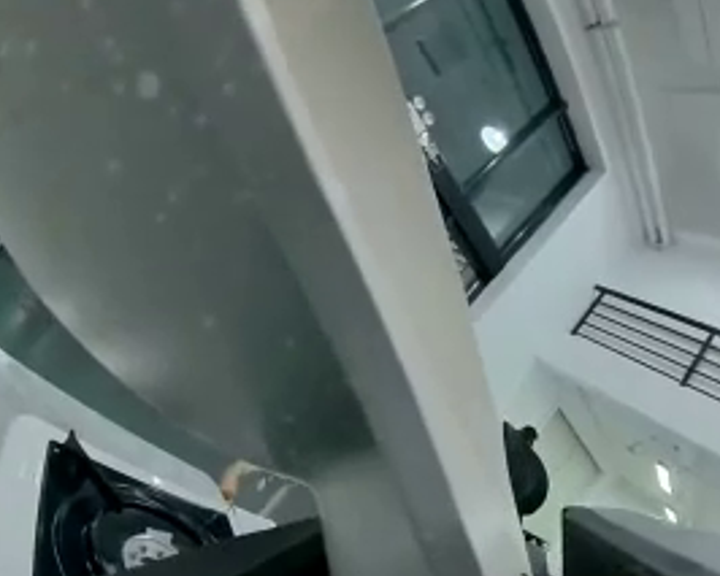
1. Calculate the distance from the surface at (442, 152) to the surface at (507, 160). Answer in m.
Around 0.79 m, point to point.
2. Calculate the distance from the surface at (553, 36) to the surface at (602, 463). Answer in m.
Around 5.93 m, point to point.
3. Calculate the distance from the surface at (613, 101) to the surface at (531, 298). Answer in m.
Around 2.35 m, point to point.
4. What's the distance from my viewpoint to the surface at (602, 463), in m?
About 5.26 m from the camera.
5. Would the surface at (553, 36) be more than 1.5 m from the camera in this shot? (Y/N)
Y
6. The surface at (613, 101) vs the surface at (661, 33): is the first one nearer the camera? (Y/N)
N
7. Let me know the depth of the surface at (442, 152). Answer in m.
The surface at (442, 152) sits about 3.48 m away.
